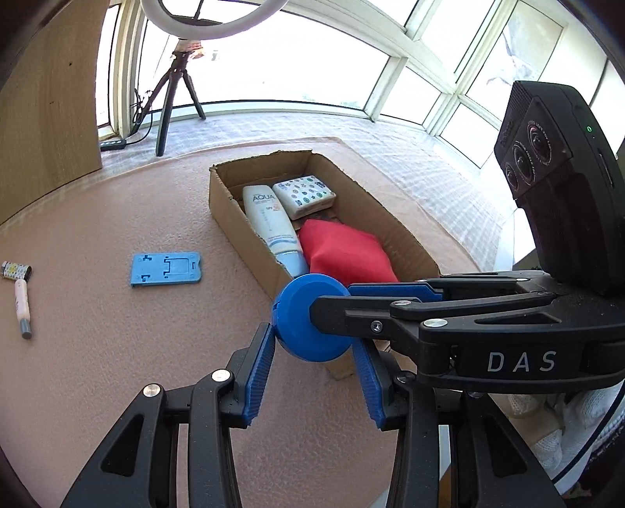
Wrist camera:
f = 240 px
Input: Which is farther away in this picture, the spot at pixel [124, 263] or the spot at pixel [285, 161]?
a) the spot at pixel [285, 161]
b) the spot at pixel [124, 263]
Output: a)
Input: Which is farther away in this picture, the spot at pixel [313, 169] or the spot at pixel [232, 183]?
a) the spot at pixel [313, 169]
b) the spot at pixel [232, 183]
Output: a)
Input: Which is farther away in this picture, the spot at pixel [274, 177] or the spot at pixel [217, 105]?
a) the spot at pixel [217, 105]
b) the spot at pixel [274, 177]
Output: a)
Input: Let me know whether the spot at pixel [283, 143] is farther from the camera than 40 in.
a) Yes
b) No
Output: b)
